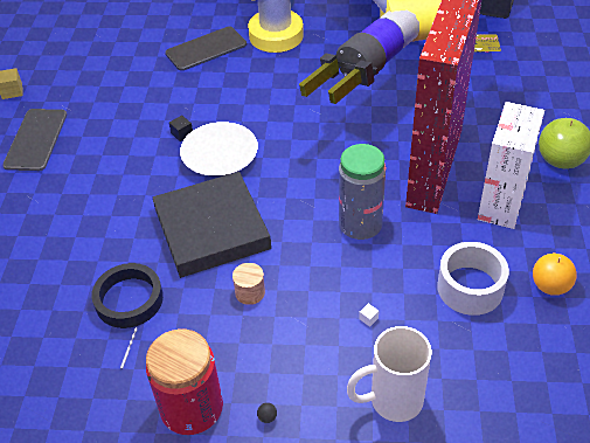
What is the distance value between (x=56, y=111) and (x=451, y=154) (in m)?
0.70

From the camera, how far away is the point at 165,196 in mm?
1259

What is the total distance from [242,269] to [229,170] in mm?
244

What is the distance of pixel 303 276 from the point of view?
1.19 meters

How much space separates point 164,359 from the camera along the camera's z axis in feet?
3.12

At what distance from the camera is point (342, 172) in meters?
1.14

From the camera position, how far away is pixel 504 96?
143.7 cm

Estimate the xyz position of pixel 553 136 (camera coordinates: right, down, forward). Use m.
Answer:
(0.410, -0.135, 1.267)

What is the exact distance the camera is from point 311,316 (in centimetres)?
113.9

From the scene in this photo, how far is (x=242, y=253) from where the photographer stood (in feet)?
3.95

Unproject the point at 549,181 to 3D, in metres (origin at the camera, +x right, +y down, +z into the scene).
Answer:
(0.412, -0.064, 1.293)

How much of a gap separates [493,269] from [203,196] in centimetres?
45.3

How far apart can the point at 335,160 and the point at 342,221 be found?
0.17 metres

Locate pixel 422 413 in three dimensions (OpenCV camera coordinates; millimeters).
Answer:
(163, 246, 1033)

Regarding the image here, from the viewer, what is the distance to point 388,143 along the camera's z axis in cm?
136.7

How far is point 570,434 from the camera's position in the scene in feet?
3.30
